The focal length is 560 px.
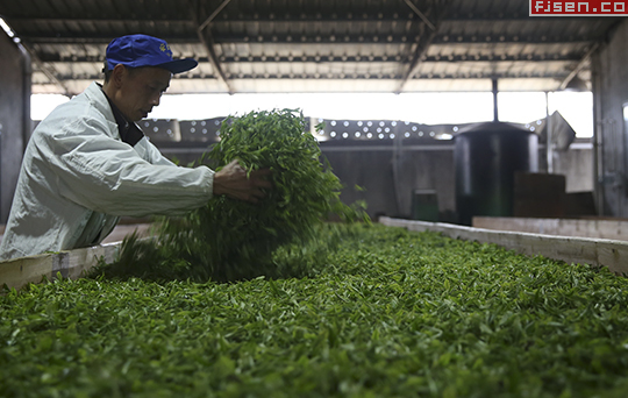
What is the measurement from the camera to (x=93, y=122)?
7.81 ft

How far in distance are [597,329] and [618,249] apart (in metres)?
1.24

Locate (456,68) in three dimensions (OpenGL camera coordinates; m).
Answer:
(3.37, 3.09, -13.11)

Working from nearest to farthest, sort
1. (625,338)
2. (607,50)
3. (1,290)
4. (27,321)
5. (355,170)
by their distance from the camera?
(625,338)
(27,321)
(1,290)
(607,50)
(355,170)

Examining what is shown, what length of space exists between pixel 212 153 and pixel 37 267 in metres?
0.95

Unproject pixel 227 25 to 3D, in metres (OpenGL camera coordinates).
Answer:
(-1.78, 3.58, -11.54)

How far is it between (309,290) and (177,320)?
635 millimetres

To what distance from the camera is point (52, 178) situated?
94.9 inches

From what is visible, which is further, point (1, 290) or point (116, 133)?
point (116, 133)

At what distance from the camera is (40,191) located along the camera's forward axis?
8.04 feet

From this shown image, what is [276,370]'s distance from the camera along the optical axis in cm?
116

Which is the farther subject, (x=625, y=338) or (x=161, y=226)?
(x=161, y=226)

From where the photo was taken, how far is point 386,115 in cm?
1463

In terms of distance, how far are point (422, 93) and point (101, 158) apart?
13.0 meters

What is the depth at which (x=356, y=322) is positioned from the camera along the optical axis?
5.21ft

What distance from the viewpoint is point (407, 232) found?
17.4 ft

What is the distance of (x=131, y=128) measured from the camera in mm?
2706

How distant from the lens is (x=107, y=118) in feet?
8.34

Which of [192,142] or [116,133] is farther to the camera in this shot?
[192,142]

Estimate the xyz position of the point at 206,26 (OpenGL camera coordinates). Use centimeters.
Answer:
(-210, 338, -1098)

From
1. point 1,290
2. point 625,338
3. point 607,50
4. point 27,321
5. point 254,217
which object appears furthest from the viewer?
point 607,50

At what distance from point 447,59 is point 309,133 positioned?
10707 millimetres

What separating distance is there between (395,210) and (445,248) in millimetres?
9856
